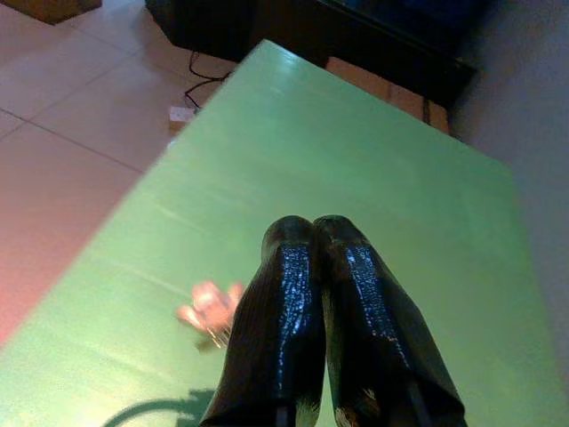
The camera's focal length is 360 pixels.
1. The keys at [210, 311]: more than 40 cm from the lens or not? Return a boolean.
False
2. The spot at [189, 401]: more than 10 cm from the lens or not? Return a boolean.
True
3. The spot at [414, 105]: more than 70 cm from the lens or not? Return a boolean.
True
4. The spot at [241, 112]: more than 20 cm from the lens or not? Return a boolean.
True
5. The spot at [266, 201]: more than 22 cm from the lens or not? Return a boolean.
True
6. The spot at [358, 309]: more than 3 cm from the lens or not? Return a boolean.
True
